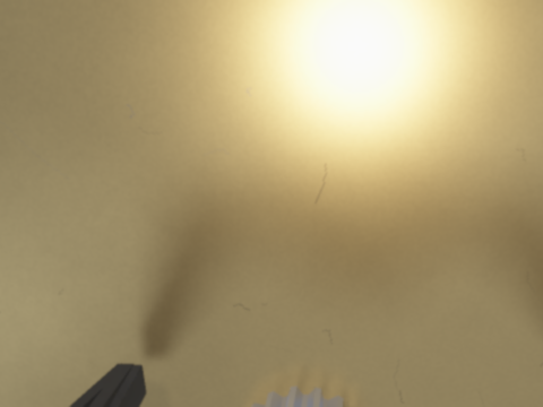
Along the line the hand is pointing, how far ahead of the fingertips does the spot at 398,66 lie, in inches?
0.3
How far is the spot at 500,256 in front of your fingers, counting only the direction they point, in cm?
0.7
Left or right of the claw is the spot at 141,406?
left
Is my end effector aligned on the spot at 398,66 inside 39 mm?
Nope
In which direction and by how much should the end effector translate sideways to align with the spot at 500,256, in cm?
2.6 to the right
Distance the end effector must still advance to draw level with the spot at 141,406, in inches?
0.2
